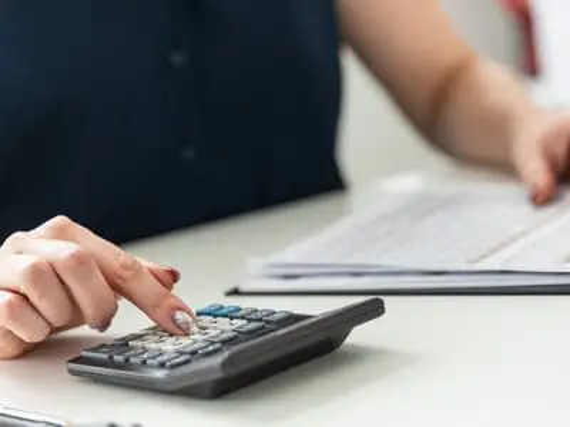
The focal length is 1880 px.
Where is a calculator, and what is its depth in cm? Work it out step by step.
Position in the image: (221, 349)
Endpoints: (73, 375), (384, 312)
Apparent span = sqrt((384 - 73)^2 + (375 - 312)^2) = 317 px
Real span: about 17.5 cm
Distance = focal length * real span / apparent span = 1880 * 17.5 / 317 = 103.8 cm
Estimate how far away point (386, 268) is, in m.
1.249
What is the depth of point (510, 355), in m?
1.059
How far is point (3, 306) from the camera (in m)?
1.093
